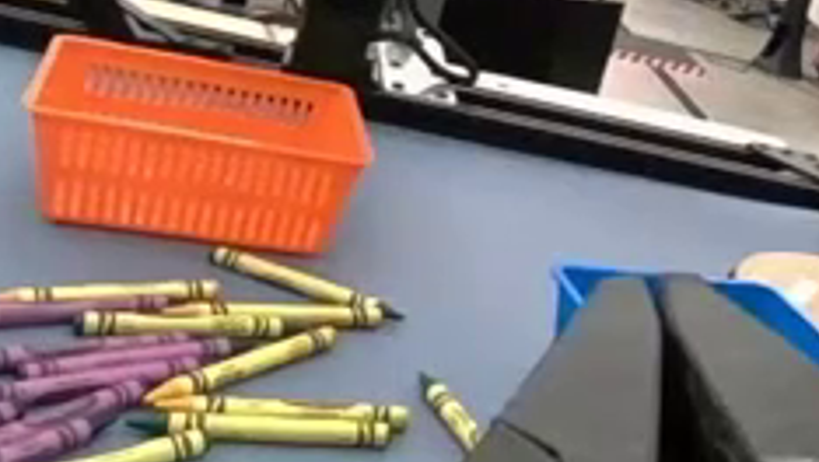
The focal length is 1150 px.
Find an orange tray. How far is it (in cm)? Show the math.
Location: (194, 148)
Endpoints: (33, 124), (362, 168)
Size in pixels = √((362 - 33)² + (168 - 124)²) = 332 px
Real size ≈ 14.6 cm
Depth = focal length × real size / size in pixels = 1150 × 14.6 / 332 = 50.6 cm
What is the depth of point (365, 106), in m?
0.763
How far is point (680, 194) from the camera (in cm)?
81.5
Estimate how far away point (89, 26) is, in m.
0.759
